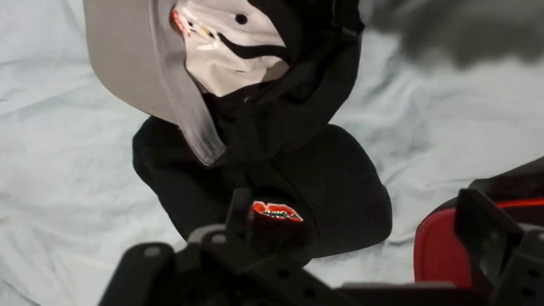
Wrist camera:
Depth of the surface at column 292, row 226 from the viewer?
37.7 cm
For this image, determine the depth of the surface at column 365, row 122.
33.0 cm
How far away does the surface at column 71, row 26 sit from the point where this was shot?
39.1 cm
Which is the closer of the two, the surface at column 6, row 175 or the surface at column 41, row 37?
the surface at column 41, row 37
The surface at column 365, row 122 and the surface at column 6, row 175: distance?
52.4 cm
